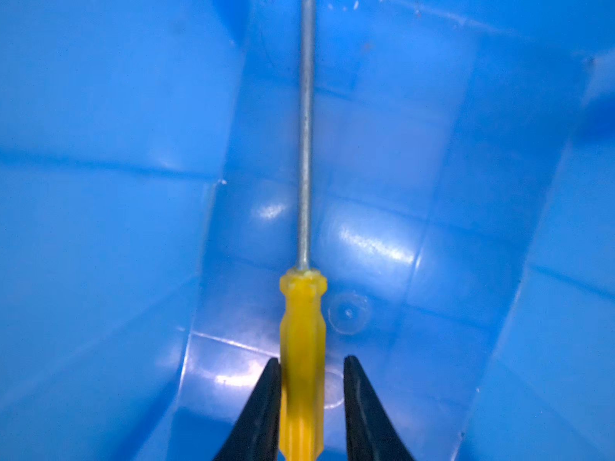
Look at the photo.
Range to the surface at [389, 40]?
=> Depth: 3.7 inches.
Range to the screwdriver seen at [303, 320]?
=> Depth: 3.5 inches.
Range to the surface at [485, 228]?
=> Depth: 4.1 inches.
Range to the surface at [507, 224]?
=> Depth: 4.1 inches.
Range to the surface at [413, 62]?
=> Depth: 3.7 inches.
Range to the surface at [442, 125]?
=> Depth: 3.9 inches.
